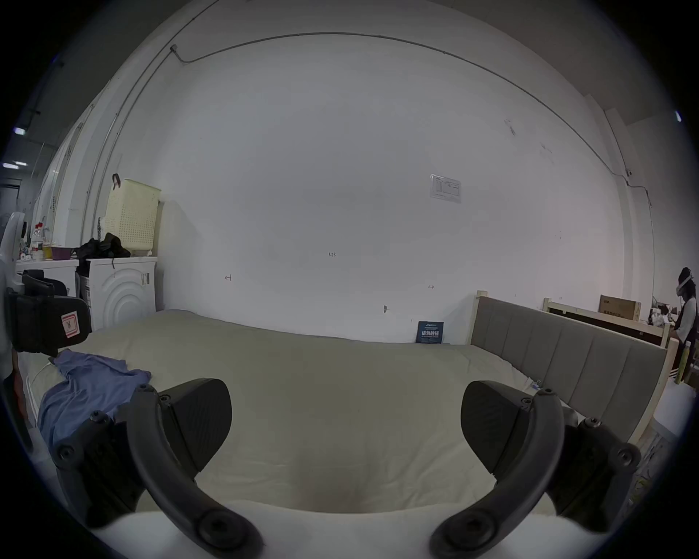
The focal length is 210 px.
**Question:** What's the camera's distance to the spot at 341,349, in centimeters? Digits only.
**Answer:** 98.7

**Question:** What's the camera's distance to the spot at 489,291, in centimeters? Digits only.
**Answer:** 123.0

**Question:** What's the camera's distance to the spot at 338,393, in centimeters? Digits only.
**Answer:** 60.2

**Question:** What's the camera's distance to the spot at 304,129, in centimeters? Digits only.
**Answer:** 110.3

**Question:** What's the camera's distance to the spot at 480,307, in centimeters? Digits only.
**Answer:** 111.2

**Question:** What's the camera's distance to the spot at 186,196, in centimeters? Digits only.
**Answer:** 111.1

